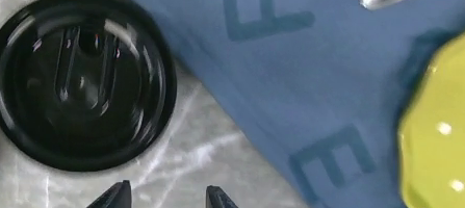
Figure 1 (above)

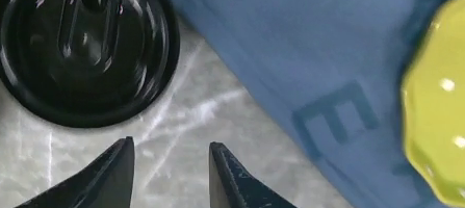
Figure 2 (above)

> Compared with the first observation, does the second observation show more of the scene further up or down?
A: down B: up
A
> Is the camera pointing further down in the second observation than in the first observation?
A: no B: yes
B
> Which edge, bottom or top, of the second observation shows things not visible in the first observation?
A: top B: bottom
B
